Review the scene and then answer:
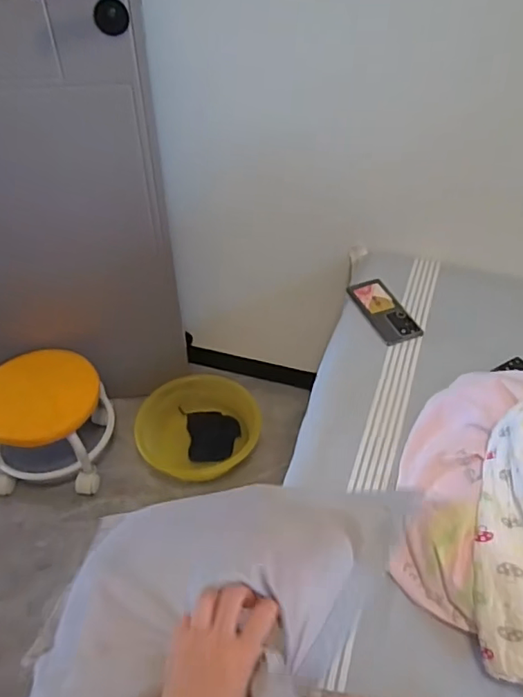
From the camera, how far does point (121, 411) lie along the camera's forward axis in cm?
135.0

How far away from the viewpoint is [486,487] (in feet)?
2.17

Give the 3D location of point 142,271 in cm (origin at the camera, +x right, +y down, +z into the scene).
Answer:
(-27.3, -17.7, 124.8)

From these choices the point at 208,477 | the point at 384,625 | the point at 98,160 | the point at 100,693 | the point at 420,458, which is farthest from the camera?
the point at 208,477

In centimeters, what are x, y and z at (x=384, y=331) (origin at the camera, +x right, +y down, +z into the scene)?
(21.8, -3.0, 96.3)

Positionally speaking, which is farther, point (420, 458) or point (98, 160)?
point (98, 160)

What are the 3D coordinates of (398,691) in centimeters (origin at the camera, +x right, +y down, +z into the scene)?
(14.3, 35.9, 57.1)

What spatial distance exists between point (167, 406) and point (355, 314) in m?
0.59

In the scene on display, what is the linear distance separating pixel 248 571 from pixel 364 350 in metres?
0.51

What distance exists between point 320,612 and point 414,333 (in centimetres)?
57.2

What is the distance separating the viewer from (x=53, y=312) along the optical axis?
4.052 feet

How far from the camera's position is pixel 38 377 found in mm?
1183

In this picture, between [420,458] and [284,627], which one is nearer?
[284,627]

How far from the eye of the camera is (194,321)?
1479 millimetres

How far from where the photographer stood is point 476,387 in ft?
2.62

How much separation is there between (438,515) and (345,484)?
0.452 feet

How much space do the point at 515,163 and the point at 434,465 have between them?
86.4 cm

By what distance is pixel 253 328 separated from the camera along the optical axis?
1530mm

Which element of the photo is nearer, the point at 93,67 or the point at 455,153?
the point at 93,67

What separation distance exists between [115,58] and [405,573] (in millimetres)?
877

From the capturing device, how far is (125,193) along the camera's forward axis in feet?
3.88

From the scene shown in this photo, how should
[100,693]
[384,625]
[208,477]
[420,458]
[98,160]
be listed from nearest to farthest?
[100,693] < [384,625] < [420,458] < [98,160] < [208,477]

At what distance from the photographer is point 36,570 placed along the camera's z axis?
3.735 ft
